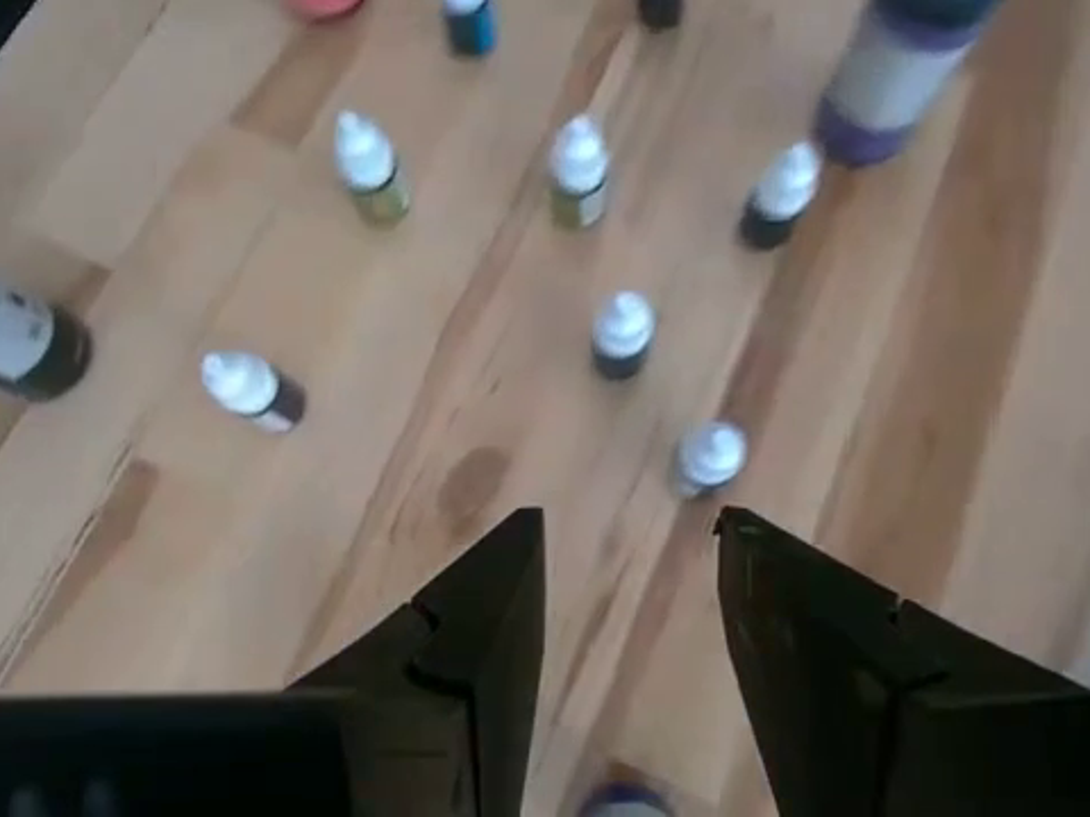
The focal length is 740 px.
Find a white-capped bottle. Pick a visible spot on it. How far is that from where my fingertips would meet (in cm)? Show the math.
Where the fingertips would meet: at (639, 535), depth ≈ 10.9 cm
White-capped bottle: at (366, 159), depth ≈ 23.4 cm
Forward = object depth - fingertip depth = 23.4 - 10.9 = 12.5 cm
Right of the fingertips ≈ -7.5 cm
Down from the fingertips ≈ -9.8 cm
Distance = √(forward² + right² + down²) = √(12.5² + (-7.5)² + (-9.8)²) = 17.6 cm
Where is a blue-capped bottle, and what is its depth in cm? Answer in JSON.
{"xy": [468, 32], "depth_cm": 27.3}
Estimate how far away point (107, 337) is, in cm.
25.9
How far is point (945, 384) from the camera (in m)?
0.251
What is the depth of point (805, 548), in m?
0.090
